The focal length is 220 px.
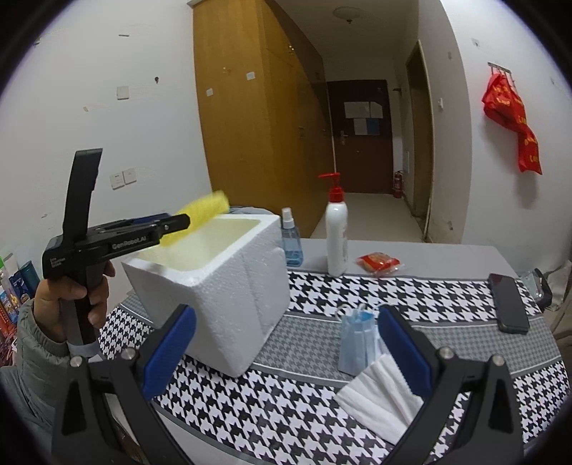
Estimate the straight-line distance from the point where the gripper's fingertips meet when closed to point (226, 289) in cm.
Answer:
10.5

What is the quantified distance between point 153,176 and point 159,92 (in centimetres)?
59.7

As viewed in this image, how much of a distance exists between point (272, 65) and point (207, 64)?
0.514m

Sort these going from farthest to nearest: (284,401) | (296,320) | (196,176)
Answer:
(196,176), (296,320), (284,401)

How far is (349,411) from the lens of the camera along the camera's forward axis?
18.6 centimetres

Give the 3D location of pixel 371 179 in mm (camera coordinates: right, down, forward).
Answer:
(1515, -1135, 3568)

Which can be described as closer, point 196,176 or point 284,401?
point 284,401

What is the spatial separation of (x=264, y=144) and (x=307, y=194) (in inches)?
35.26

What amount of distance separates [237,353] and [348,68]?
4.161 metres

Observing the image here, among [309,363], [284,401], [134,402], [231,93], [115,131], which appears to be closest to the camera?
[134,402]

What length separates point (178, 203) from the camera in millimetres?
1377

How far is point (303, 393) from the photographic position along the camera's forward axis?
0.727 feet

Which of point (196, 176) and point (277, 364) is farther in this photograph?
point (196, 176)

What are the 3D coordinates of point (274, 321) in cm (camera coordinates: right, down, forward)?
(-1.9, 12.0, 32.3)

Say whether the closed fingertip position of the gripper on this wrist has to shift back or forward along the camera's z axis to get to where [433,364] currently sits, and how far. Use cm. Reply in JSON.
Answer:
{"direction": "back", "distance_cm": 7.1}

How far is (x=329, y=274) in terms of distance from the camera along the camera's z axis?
0.442 metres

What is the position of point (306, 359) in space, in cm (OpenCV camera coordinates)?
(2.8, 15.8, 26.9)

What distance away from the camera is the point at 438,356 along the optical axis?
61 millimetres

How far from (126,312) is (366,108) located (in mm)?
3969

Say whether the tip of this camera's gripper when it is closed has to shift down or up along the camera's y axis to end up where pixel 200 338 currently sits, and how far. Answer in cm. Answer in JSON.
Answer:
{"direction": "down", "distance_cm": 7.3}

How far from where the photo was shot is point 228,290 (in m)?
0.217

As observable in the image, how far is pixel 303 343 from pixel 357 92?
12.937 feet

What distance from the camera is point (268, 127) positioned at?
1.315 meters

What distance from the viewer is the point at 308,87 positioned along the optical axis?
81.38 inches

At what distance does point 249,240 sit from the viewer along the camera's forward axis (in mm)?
249

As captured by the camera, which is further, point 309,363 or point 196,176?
point 196,176

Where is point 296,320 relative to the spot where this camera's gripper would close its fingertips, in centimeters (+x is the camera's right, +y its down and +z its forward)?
(1.6, 8.9, 21.1)
